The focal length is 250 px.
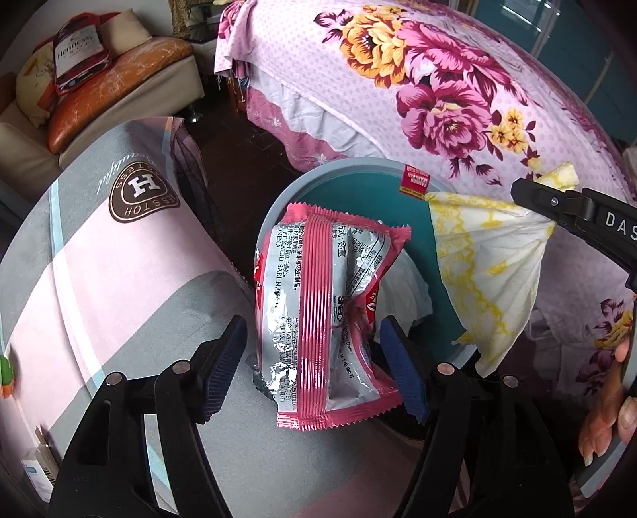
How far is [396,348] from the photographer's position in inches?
3.62

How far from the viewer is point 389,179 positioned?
25.9cm

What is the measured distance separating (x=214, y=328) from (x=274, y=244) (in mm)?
64

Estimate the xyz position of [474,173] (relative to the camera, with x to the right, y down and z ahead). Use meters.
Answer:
(0.208, -0.109, 0.248)

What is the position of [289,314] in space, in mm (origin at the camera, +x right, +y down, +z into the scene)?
(-10, 23, 102)

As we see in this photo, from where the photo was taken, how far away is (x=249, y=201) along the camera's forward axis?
2.462 ft

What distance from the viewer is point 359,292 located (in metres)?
0.110

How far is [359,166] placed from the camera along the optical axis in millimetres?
247

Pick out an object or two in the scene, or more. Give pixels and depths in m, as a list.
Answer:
- teal trash bin [342, 187]: 0.263 m
- pink-and-silver snack wrapper [327, 314]: 0.102 m
- pink-and-grey cloth [120, 258]: 0.143 m
- floral sheet [438, 100]: 0.219 m

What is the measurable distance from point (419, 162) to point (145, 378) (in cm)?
36.8

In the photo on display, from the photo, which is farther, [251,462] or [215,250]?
[215,250]

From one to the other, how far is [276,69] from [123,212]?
373 millimetres

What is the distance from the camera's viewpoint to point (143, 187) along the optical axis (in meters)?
0.167

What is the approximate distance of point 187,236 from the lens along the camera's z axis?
0.523 feet

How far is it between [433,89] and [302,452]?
361mm

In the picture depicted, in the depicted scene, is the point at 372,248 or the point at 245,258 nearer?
the point at 372,248

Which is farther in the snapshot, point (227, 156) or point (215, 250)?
point (227, 156)

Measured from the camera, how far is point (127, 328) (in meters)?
0.125
